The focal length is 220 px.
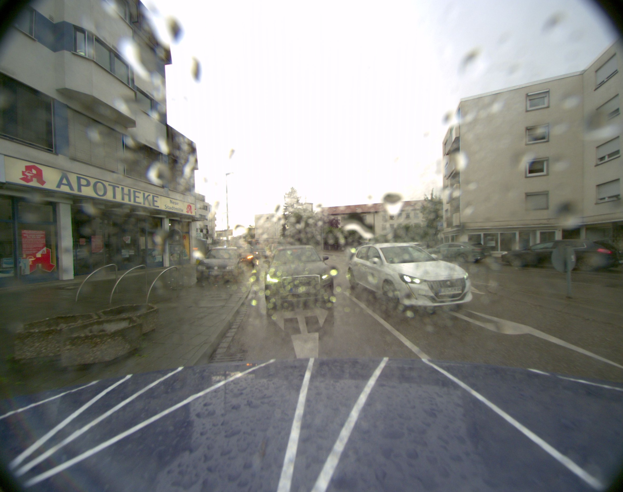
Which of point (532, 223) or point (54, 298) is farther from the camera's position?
point (532, 223)

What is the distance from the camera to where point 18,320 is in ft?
15.3

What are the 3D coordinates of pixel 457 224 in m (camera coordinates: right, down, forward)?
(12.43, -2.04, 18.82)

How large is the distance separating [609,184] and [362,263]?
21365 mm

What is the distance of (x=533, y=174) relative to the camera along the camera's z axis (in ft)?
60.1

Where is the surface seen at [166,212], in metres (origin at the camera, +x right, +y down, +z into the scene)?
(-8.90, -2.18, 13.29)

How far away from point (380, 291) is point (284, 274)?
2.39 meters

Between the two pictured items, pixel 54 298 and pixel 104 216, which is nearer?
pixel 54 298

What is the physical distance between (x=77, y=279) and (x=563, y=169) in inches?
1284

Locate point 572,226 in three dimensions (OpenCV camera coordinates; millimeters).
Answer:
(20922, -1734, 17590)

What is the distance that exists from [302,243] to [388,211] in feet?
77.5

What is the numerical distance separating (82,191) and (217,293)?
7.46 m

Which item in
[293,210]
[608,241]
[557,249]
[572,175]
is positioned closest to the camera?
[557,249]

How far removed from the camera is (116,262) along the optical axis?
13193 mm

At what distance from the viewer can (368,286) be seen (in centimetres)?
599

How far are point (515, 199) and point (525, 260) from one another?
1008 cm

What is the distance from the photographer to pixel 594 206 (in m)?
16.1

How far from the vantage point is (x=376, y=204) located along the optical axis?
59858 millimetres

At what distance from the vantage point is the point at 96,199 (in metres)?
9.57

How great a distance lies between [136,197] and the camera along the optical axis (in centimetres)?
1140

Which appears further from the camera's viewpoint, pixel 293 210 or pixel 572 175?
pixel 293 210

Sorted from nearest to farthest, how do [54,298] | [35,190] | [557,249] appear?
1. [54,298]
2. [35,190]
3. [557,249]

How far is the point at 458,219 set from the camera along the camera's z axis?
20523 mm
